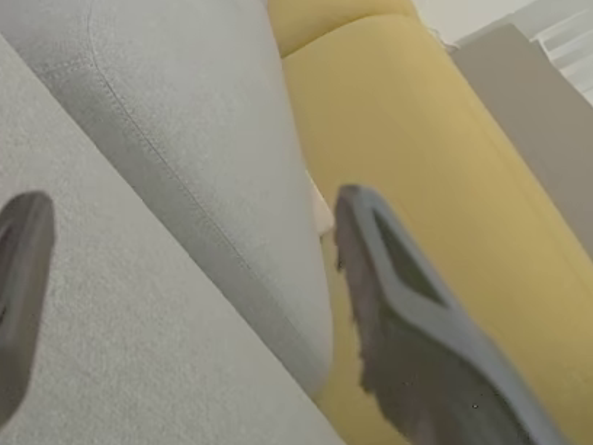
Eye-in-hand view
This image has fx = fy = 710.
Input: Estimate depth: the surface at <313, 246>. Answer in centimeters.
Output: Its depth is about 102.5 cm.
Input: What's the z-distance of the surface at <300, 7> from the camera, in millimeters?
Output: About 1909 mm from the camera.
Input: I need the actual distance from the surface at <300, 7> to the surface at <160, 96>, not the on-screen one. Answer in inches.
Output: Straight line: 51.6 in.
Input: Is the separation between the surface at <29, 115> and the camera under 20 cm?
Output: no
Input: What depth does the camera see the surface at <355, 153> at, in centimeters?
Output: Estimated at 133.6 cm.
